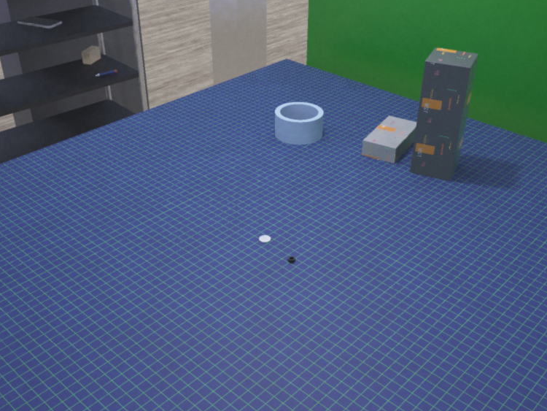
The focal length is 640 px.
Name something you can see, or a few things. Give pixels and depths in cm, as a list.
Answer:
- box [389,139]: 119.3 cm

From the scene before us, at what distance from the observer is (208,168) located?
116.4 cm

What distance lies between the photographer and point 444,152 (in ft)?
3.628

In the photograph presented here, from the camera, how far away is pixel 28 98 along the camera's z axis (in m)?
2.157

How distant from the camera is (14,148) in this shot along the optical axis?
2.260 m

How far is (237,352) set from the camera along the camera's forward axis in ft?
2.549

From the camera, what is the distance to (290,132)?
4.051 ft

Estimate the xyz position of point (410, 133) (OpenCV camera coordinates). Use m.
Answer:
(0.263, -0.137, 1.223)

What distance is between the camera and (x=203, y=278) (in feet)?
2.944

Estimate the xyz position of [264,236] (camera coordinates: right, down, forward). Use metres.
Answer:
(-0.014, 0.048, 0.980)

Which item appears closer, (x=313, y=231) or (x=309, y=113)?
(x=313, y=231)

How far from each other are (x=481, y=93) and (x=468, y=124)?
131 mm

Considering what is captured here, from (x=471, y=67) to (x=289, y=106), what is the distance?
390mm

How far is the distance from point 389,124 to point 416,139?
142mm

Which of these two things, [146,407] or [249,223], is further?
[249,223]

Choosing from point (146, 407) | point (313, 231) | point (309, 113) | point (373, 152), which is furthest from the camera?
point (309, 113)

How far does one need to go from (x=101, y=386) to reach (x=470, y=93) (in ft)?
2.478

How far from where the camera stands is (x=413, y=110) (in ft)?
4.543
